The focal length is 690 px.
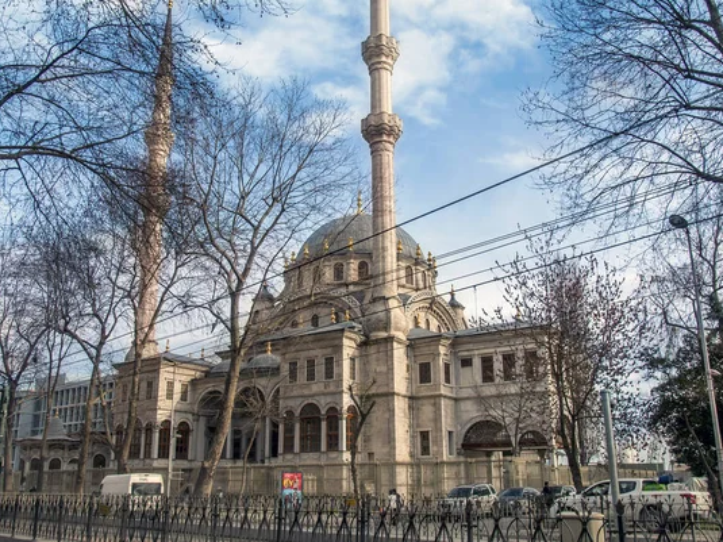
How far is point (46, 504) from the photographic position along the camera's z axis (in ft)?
45.6

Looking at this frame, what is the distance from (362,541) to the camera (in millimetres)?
9774

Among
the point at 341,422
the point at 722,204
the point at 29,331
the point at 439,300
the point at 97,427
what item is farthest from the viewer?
the point at 97,427

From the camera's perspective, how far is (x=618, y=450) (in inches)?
1081

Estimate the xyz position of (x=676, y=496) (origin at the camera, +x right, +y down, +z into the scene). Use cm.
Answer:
(749, 537, 1657)

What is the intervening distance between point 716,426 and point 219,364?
1350 inches

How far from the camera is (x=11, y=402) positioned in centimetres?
3026

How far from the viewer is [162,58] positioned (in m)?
8.71

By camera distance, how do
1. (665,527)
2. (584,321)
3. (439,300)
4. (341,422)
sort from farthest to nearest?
(439,300) → (341,422) → (584,321) → (665,527)

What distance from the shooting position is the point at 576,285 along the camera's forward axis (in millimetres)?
22343

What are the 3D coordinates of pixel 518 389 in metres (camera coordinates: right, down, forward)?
(7.80, 5.92, 34.57)

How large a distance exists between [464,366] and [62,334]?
2176cm

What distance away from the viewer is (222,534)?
1085cm

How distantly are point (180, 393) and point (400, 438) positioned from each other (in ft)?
49.9

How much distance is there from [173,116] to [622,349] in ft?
56.8

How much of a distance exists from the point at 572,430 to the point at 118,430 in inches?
1296

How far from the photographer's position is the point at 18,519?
14445 millimetres

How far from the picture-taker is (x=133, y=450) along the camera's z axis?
142 feet

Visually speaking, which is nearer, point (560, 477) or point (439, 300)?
point (560, 477)

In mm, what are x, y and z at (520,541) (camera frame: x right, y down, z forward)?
(2909, 4932, 12682)

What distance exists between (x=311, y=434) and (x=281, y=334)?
21.2ft

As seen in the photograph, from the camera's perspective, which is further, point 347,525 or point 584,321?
point 584,321

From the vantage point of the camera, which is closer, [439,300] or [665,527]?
[665,527]
